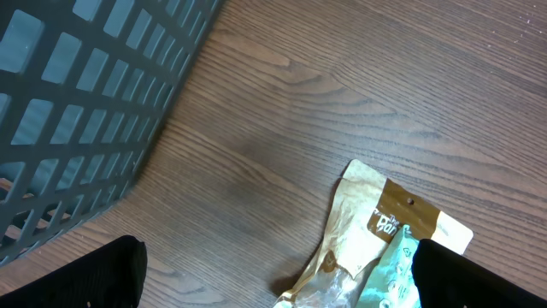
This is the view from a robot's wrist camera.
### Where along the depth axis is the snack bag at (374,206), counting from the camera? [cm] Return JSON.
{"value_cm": 28.9}

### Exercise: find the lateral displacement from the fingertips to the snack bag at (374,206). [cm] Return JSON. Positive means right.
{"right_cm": 10.5}

